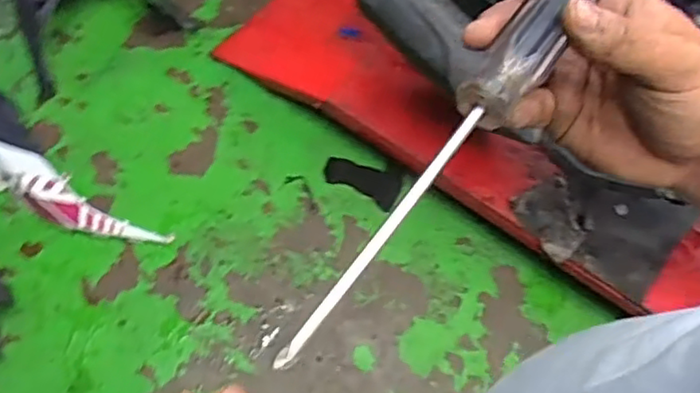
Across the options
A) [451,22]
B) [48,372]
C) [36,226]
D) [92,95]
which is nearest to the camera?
[451,22]

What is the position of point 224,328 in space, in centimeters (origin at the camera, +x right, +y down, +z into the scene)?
(-28.9, 30.3, 144.5)

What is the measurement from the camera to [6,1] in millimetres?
1917

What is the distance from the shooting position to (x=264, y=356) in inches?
55.30

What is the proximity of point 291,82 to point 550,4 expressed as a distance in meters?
1.372

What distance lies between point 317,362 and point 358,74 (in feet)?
2.270

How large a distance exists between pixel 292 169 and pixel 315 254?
238mm

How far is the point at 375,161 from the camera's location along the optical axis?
1646mm

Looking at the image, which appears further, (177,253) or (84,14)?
(84,14)

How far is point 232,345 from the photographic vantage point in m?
1.426

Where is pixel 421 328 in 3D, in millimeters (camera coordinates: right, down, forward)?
(160, 299, 1452)

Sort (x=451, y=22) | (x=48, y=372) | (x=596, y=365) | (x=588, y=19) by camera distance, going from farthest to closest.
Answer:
(x=48, y=372) > (x=451, y=22) > (x=596, y=365) > (x=588, y=19)

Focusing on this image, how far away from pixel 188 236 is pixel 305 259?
29.2cm

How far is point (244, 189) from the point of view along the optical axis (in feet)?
5.265

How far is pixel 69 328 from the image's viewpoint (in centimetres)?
143.2

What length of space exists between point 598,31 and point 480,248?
1.266 meters

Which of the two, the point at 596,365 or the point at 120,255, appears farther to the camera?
the point at 120,255

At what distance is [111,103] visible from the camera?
5.743 ft

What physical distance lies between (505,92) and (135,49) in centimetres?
170.3

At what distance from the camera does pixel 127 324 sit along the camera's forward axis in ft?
4.681

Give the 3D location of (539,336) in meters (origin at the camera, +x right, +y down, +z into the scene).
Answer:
(0.417, 0.311, 1.435)

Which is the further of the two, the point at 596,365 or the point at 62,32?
the point at 62,32

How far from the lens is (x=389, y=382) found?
140.4 centimetres
